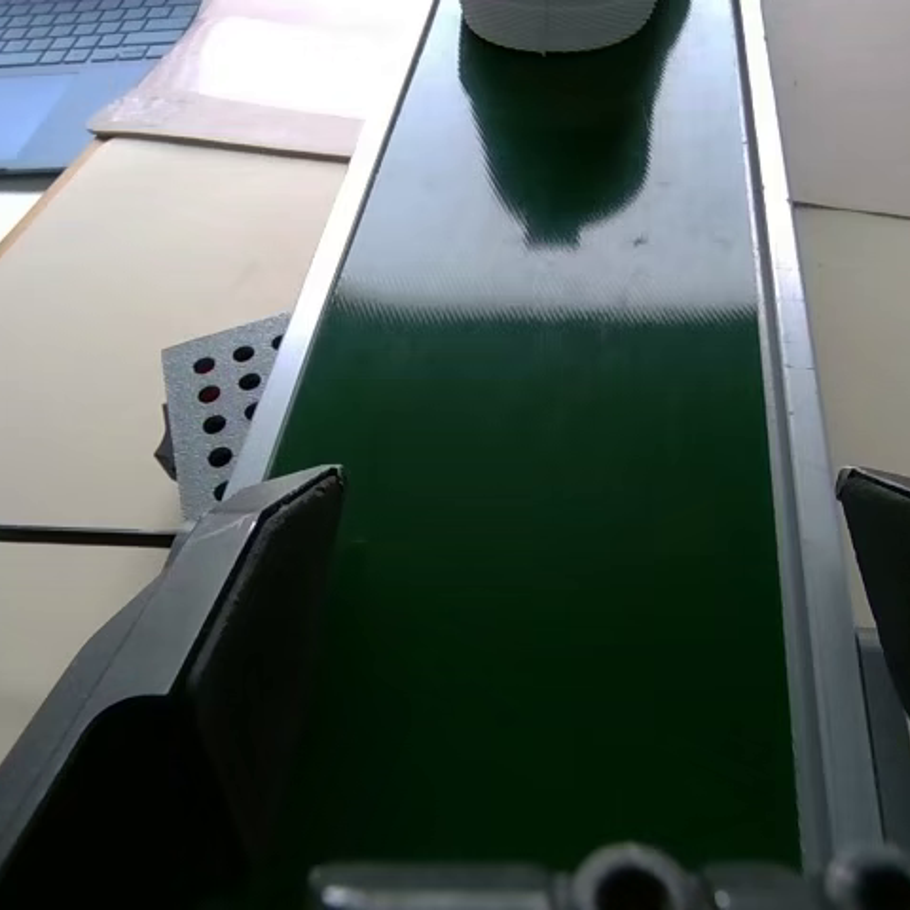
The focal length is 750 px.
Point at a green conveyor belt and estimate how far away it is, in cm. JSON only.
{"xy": [552, 687], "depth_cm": 9.5}
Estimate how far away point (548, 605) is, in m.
0.102
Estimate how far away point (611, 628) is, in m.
0.099
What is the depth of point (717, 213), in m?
0.140
